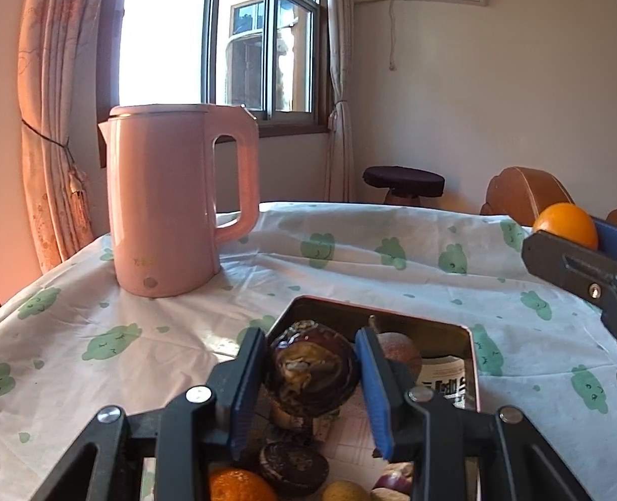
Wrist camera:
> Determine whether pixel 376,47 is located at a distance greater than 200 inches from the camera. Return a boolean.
false
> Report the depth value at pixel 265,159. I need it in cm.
Pixel 265,159 sits about 167.6 centimetres away.
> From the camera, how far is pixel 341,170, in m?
Around 2.296 metres.
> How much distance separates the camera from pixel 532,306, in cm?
Approximately 30.5 centimetres.
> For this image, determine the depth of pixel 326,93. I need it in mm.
Maybe 2132 millimetres.
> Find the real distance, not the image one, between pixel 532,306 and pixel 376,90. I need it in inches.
Roughly 95.1 inches.
